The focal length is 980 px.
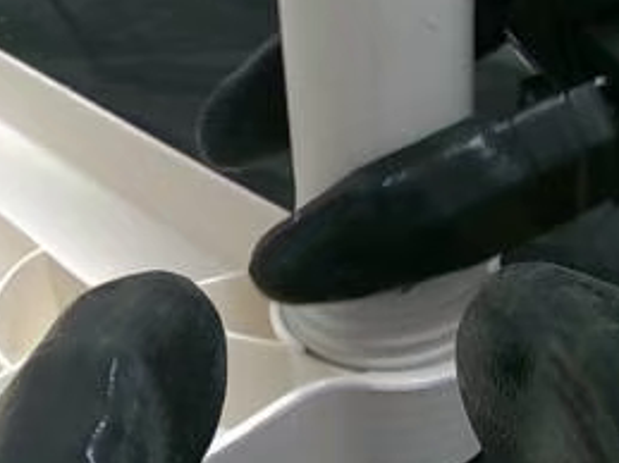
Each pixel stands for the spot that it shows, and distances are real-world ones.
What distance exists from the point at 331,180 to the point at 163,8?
0.885 feet

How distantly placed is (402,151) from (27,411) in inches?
4.72

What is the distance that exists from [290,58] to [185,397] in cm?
10.9

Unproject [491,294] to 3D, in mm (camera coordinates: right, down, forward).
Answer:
(18, 6, 96)

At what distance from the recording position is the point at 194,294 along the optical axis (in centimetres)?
9.8

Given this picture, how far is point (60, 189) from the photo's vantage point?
0.946 ft

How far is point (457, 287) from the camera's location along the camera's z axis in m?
0.188

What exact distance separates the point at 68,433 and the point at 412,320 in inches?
4.98

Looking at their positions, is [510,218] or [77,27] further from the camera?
[77,27]

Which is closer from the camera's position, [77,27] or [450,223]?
[450,223]

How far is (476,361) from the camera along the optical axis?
0.095 metres

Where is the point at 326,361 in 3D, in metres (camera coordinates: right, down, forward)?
(0.003, 0.026, 0.196)

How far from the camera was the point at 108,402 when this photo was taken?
0.230 ft

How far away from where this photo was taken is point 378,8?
0.170 meters

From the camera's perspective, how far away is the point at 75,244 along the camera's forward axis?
26.8 centimetres

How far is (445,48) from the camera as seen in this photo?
17.7cm

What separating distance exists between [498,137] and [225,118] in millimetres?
73

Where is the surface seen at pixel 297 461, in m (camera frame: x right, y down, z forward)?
(-0.002, 0.045, 0.189)

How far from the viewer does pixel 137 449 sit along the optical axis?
0.069m

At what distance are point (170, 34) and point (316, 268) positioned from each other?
246 millimetres
